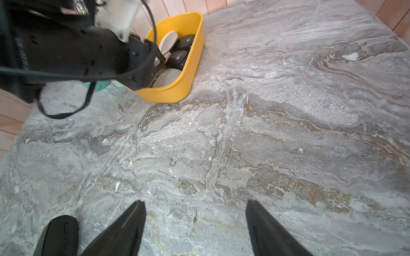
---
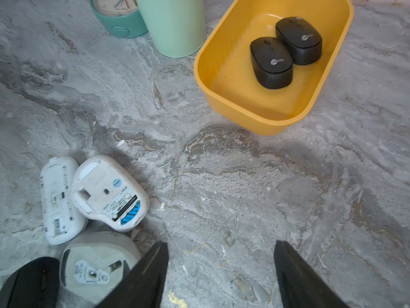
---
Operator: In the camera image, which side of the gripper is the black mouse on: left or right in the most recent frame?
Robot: Right.
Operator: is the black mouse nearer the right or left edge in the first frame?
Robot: Left.
